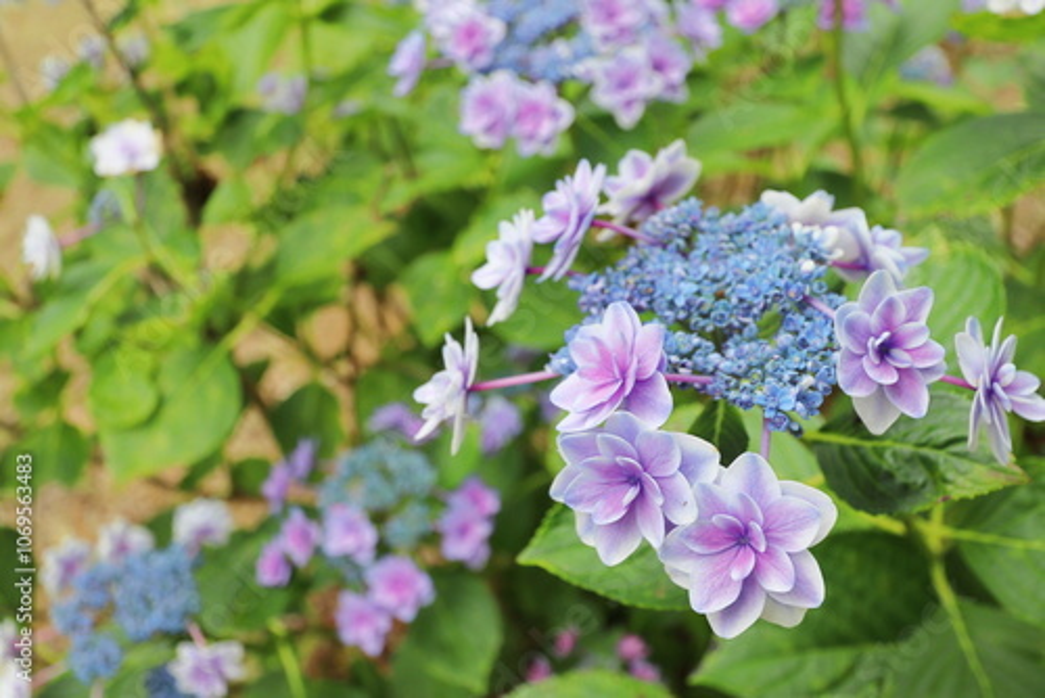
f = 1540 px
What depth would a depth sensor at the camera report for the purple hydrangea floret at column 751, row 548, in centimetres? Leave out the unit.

41.5

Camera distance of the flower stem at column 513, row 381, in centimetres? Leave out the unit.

47.4

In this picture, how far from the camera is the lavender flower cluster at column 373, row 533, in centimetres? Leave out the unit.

72.7

